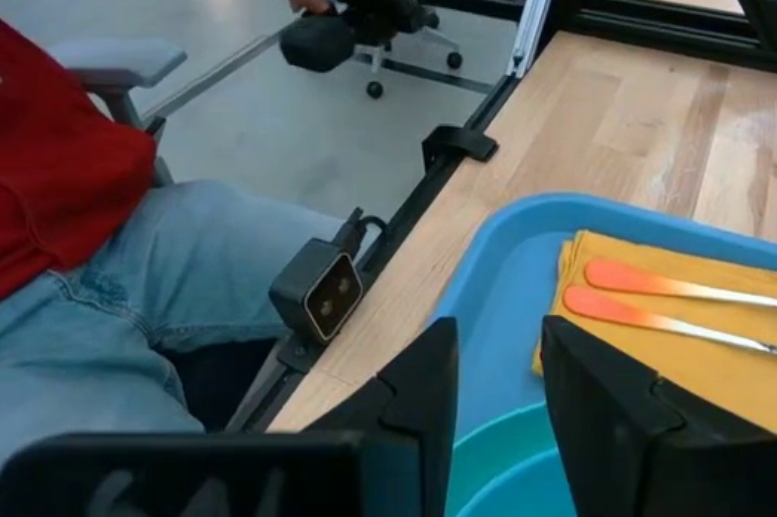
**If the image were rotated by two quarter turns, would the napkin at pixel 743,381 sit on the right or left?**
left

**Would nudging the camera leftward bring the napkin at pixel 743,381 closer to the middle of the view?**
no

